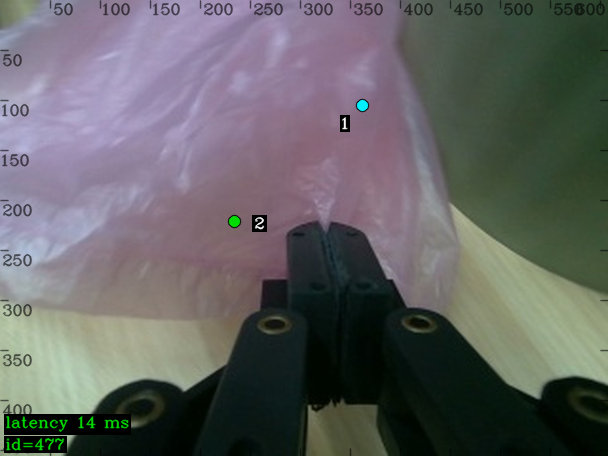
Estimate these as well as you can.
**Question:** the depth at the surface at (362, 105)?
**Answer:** 131 millimeters.

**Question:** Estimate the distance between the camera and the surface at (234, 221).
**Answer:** 100 millimeters.

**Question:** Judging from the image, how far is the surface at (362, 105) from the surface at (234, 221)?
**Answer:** 59 millimeters.

